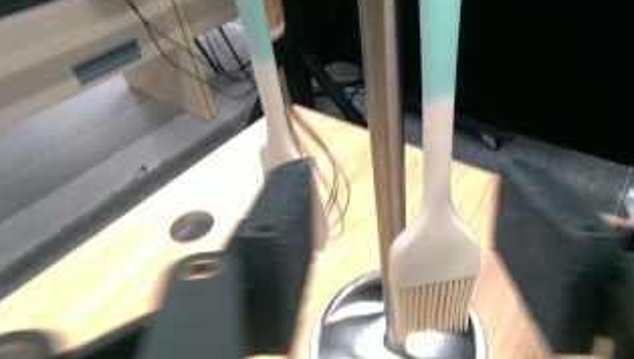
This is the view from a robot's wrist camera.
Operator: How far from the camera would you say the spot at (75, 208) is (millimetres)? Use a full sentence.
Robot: Looking through the camera, the spot at (75, 208) is about 1449 millimetres away.
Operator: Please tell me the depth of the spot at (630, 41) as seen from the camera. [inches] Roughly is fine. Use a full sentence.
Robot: The spot at (630, 41) is at a depth of 37 inches.
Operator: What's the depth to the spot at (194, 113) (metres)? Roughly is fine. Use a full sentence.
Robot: The z-distance from the camera to the spot at (194, 113) is 1.77 metres.
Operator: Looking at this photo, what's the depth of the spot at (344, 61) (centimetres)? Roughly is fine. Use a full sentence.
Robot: Seen from the camera, the spot at (344, 61) lies at a depth of 165 centimetres.
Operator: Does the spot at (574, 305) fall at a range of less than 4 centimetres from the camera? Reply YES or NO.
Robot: NO
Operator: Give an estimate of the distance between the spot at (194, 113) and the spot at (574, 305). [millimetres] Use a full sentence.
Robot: A straight line from the spot at (194, 113) to the spot at (574, 305) would be 1797 millimetres long.
